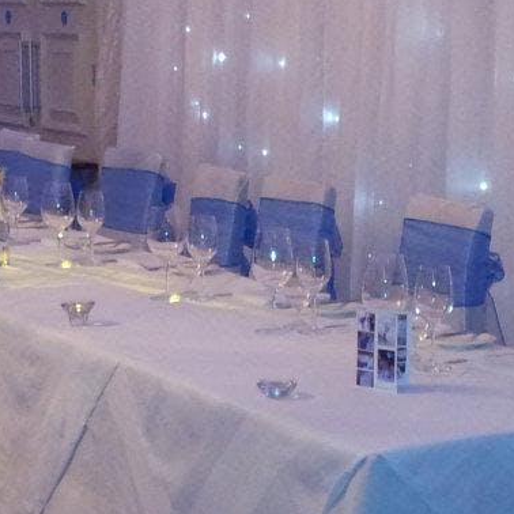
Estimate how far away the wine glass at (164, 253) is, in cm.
414.5
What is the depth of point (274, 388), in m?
2.77
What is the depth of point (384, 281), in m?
3.06
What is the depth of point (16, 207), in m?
4.67
